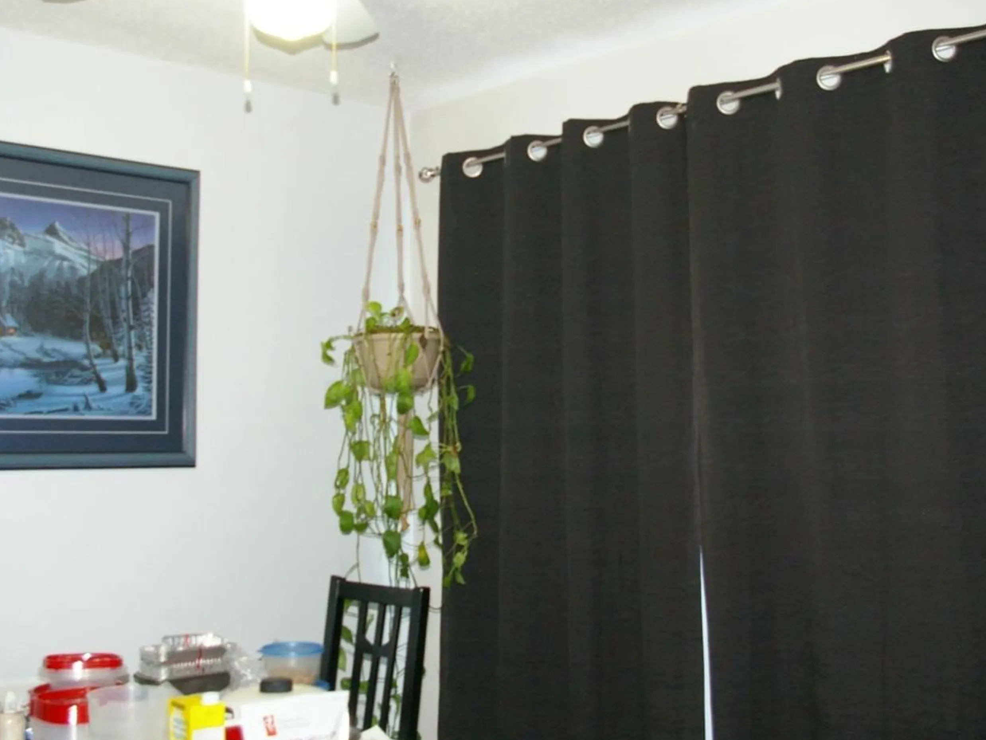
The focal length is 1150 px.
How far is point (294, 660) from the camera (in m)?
2.438
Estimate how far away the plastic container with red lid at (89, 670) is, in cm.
236.7
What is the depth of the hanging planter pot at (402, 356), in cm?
332.0
